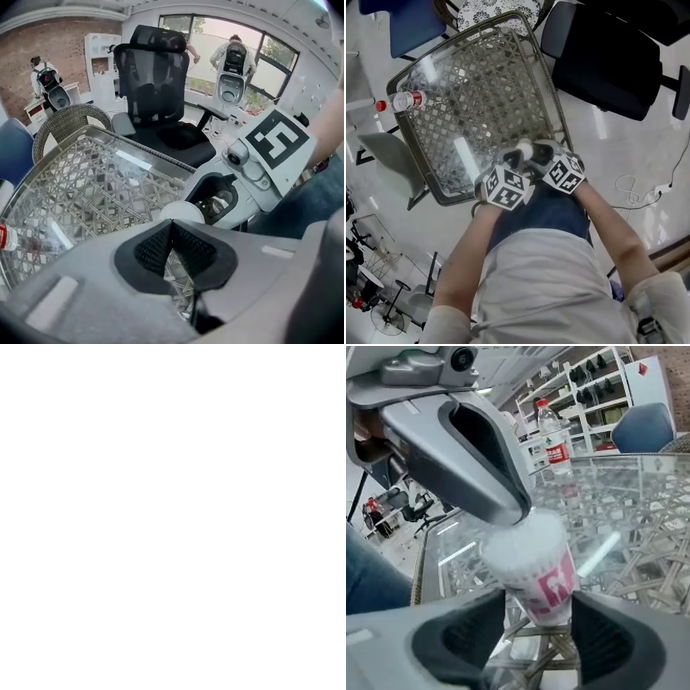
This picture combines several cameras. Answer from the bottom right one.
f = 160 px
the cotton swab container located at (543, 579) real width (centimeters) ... 4.4
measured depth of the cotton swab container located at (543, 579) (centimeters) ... 8.2
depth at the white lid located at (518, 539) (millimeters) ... 94
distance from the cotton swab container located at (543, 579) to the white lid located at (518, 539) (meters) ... 0.028
